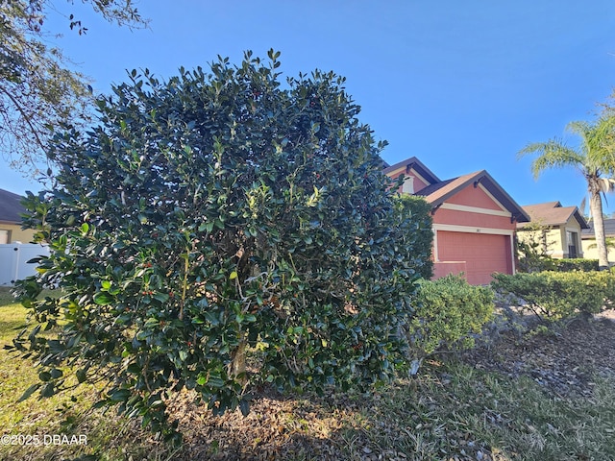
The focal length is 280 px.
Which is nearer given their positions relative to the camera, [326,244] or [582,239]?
[326,244]

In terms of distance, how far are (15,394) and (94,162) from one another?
3.55 meters

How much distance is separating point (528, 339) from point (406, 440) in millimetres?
4368

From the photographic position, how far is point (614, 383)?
4148 millimetres

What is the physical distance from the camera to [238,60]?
253 cm

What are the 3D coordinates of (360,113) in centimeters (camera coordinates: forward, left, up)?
(279, -52, 114)

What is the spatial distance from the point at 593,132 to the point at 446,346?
14.6 m

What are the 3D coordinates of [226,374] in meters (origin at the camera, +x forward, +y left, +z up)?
(1.97, 0.56, -1.00)

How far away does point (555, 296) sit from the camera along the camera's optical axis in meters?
5.88

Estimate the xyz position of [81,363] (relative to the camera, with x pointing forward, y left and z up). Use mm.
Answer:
(1951, 1554, -914)

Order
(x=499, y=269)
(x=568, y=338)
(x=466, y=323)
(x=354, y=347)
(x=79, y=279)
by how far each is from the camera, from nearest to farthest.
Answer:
1. (x=79, y=279)
2. (x=354, y=347)
3. (x=466, y=323)
4. (x=568, y=338)
5. (x=499, y=269)

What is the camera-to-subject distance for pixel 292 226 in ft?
7.23

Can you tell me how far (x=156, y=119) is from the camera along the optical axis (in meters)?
2.30

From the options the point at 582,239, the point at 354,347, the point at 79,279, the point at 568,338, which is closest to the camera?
the point at 79,279

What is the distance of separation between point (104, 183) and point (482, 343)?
19.7 ft

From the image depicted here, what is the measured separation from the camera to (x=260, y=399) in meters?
3.36

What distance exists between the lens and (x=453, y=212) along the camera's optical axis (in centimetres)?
1382

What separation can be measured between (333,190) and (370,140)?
24.9 inches

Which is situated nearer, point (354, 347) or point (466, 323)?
point (354, 347)

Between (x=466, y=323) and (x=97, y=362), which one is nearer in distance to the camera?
(x=97, y=362)

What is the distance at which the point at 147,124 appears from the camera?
224cm

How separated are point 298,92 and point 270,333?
2054 millimetres

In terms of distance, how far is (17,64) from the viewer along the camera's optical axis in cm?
505
